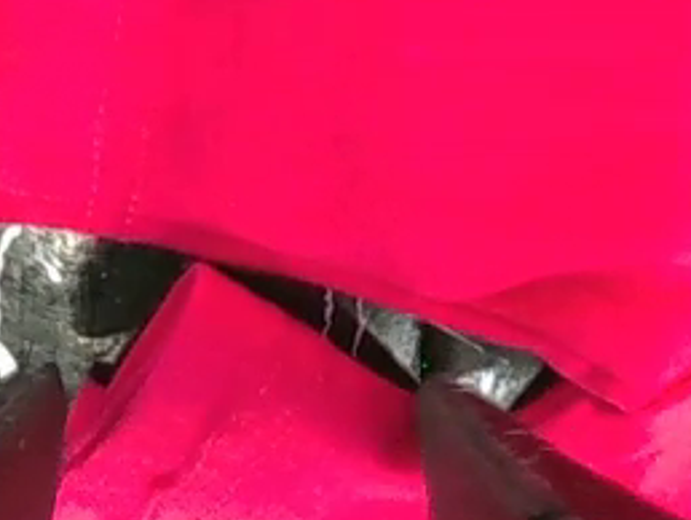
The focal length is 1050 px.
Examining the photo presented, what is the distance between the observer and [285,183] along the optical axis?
13.8 cm

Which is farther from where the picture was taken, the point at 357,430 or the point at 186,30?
the point at 357,430

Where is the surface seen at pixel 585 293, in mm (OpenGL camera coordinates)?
(32, -5, -142)

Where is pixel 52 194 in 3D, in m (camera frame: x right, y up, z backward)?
(-0.040, 0.009, -0.140)

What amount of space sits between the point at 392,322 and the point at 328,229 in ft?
0.065

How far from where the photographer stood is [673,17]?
0.418 feet

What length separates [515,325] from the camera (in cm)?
14.3

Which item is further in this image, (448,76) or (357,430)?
(357,430)

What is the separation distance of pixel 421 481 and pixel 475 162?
0.051 m

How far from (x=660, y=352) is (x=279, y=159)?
0.057 meters

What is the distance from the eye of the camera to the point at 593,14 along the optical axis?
0.128 meters

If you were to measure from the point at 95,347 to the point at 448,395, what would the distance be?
0.177ft

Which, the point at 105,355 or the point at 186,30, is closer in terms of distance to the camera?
the point at 186,30

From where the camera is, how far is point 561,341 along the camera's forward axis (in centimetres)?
14.3

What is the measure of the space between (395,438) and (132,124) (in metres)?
0.060

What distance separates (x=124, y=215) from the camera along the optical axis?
5.55 inches

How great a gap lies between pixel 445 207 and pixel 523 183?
0.010m

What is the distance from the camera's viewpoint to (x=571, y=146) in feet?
0.443

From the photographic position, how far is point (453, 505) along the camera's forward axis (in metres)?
0.133

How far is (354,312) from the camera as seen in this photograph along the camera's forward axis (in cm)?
15.1

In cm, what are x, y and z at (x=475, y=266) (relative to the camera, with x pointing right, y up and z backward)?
(1.7, -0.1, -14.1)
